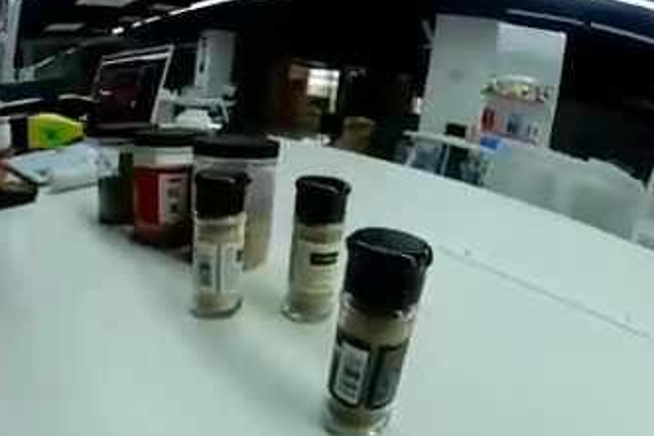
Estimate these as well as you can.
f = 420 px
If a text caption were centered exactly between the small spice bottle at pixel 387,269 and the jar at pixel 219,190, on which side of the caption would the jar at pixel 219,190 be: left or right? Left
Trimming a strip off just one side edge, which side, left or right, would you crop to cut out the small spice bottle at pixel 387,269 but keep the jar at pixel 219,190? Right
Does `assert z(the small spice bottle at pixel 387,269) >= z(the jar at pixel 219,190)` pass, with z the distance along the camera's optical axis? No
